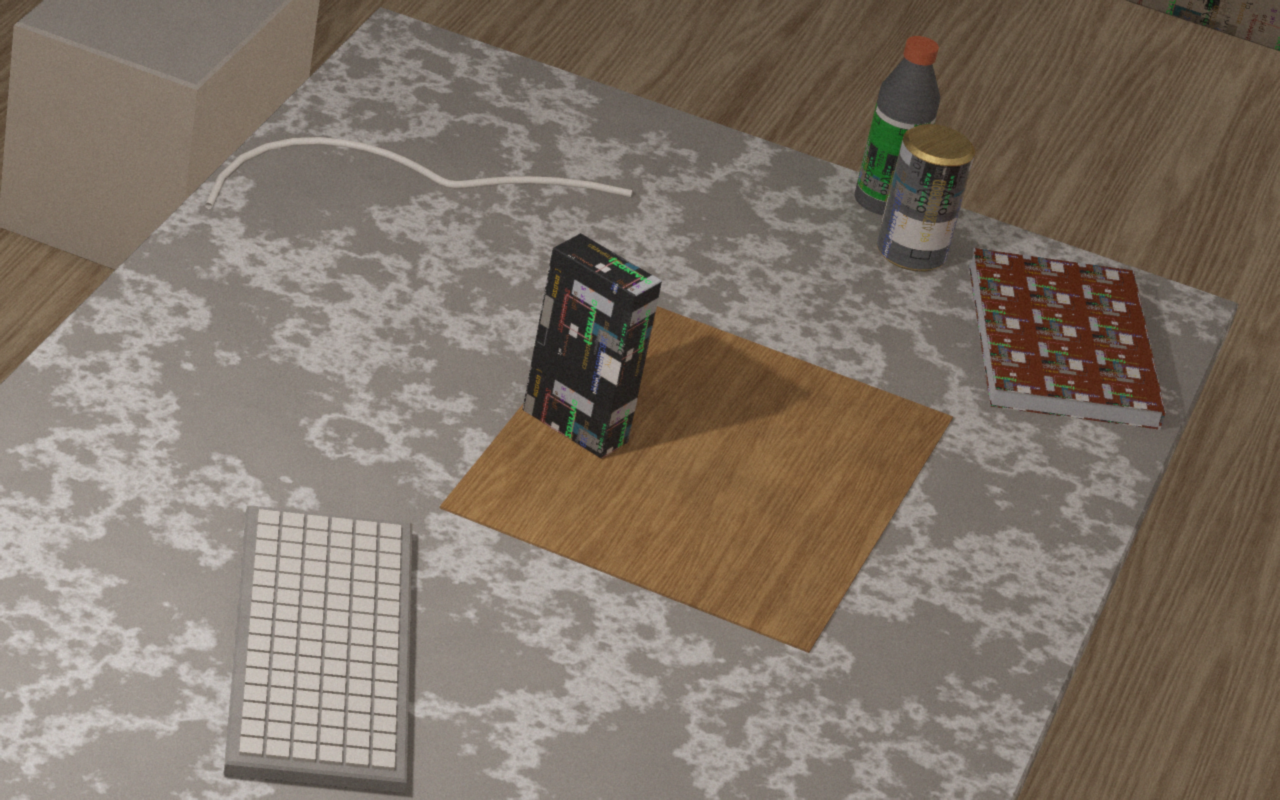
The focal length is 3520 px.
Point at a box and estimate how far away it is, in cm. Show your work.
Position in the image: (591, 345)
Edge pixels: (536, 334), (645, 357)
Size in the image = √((645 - 536)² + (357 - 334)²) = 111 px
Physical size ≈ 9.4 cm
Distance from the camera = focal length × physical size / size in the image = 3520 × 9.4 / 111 = 298.1 cm
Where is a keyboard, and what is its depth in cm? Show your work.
Position in the image: (321, 651)
Edge pixels: (235, 641), (408, 656)
Size in the image = √((408 - 235)² + (656 - 641)²) = 174 px
Physical size ≈ 12.8 cm
Distance from the camera = focal length × physical size / size in the image = 3520 × 12.8 / 174 = 258.9 cm
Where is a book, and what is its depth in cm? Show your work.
Position in the image: (1065, 339)
Edge pixels: (978, 326), (1151, 350)
Size in the image = √((1151 - 978)² + (350 - 326)²) = 175 px
Physical size ≈ 15.8 cm
Distance from the camera = focal length × physical size / size in the image = 3520 × 15.8 / 175 = 317.8 cm
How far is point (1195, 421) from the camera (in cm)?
444.5
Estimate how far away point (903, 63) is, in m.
3.21
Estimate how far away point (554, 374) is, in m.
2.89
